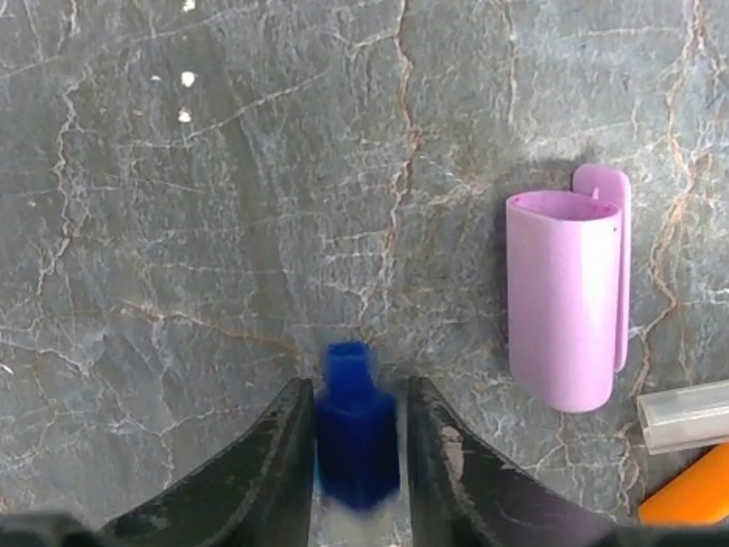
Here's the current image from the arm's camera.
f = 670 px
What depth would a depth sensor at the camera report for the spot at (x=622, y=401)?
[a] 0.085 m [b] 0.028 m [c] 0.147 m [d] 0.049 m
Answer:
c
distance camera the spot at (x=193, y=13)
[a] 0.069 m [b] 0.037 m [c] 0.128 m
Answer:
c
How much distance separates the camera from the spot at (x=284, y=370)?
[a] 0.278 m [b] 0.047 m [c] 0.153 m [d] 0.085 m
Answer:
c
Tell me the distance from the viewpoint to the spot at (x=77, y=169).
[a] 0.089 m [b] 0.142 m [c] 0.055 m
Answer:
b
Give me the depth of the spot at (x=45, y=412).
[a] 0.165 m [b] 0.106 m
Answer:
a
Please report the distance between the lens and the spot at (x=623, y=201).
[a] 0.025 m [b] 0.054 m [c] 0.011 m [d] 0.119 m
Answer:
d
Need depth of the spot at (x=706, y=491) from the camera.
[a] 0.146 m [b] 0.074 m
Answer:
a
